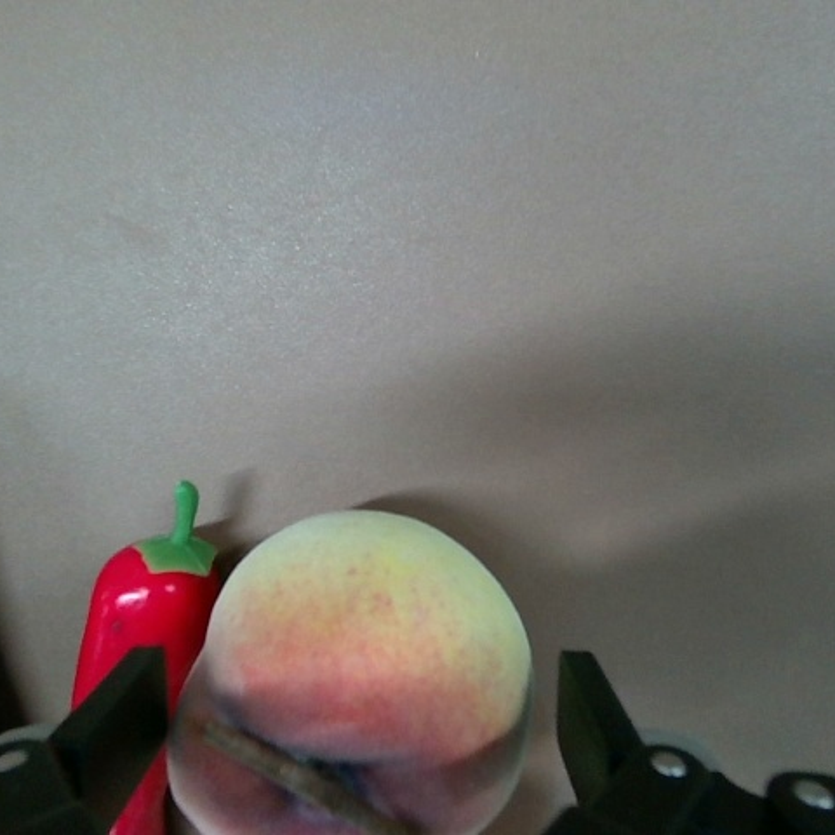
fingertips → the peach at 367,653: 4.4 cm
